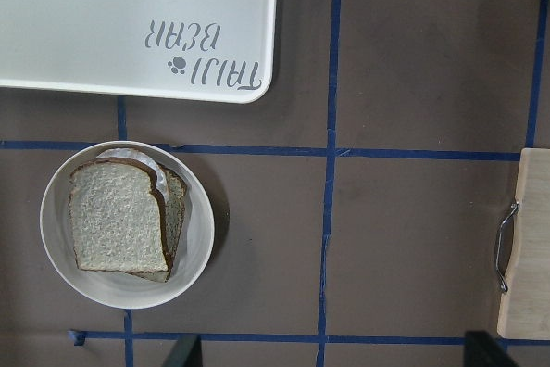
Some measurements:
- Relative to the gripper, how far over to the left or right is the plate at (116, 289)? Report lengths in cm.
= left by 23.2
- Relative to my fingertips, how far to the side is the bread at (116, 203)? Report lengths in cm.
= left by 21.0
- how far do the fingers have to go forward to get to the bread at (116, 203)
Report lengths in cm. Number only.
= 30.7
- Estimate how much forward motion is left before the fingertips draw even with the plate at (116, 289). Report lengths in cm. Number only.
= 34.6
